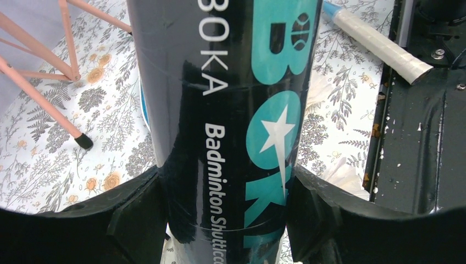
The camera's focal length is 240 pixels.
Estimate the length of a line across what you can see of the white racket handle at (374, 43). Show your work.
True size ≈ 16.0 cm
Edges: (333, 16), (422, 76)
Apparent size = sqrt((422 - 333)^2 + (76 - 16)^2) = 107 px
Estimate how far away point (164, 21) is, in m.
0.065
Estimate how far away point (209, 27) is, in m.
0.062
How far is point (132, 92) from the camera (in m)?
0.443
